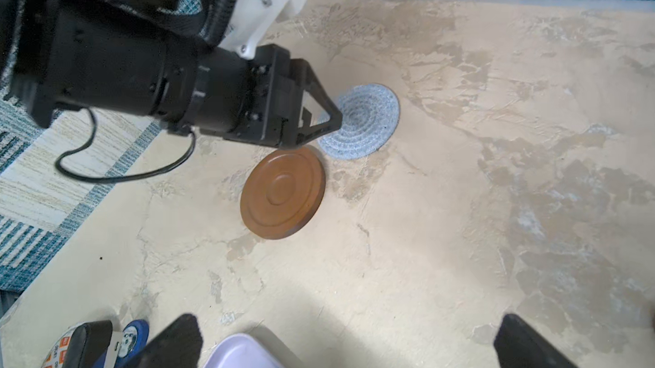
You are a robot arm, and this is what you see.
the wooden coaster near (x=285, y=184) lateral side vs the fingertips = left
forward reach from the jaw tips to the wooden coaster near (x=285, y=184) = 25.0 cm
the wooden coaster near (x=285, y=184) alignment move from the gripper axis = left by 7.0 cm, down by 9.8 cm
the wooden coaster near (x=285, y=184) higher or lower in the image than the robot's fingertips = higher
